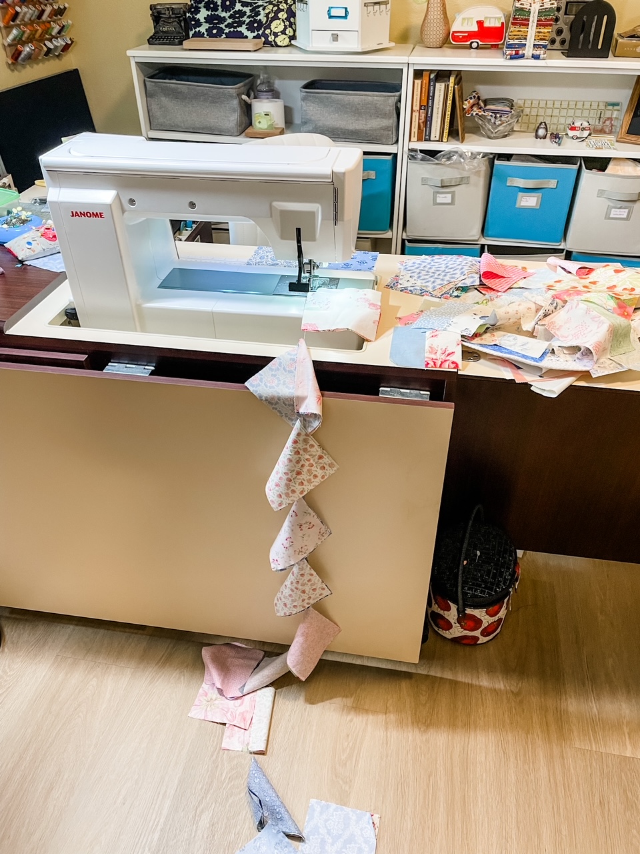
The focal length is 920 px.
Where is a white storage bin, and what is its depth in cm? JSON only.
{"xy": [447, 201], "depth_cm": 299.6}
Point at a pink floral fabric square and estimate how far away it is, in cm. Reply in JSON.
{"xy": [298, 469], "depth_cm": 180.7}
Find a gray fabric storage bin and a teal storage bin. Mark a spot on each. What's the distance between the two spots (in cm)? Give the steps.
Gray fabric storage bin: at (199, 101), depth ≈ 300.1 cm
Teal storage bin: at (530, 200), depth ≈ 296.4 cm
Offset in the image plane ≈ 112.2 cm
Depth offset = 300.1 - 296.4 = 3.7 cm
Straight-line distance = √(offset in the image plane² + depth offset²) = √(112.2² + 3.7²) = 112.3 cm
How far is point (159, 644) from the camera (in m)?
2.272
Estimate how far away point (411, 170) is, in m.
2.971
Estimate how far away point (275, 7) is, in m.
2.984
